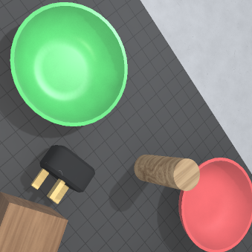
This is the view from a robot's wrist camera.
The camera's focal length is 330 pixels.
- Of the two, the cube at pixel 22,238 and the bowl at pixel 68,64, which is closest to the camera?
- the cube
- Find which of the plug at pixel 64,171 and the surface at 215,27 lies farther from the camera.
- the surface at 215,27
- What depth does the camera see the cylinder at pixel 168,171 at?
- 27.3 centimetres
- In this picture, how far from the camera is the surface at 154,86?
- 33.3 centimetres
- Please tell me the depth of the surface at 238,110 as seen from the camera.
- 138.1 centimetres
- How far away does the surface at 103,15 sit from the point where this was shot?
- 30.7 centimetres
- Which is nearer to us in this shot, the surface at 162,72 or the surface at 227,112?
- the surface at 162,72
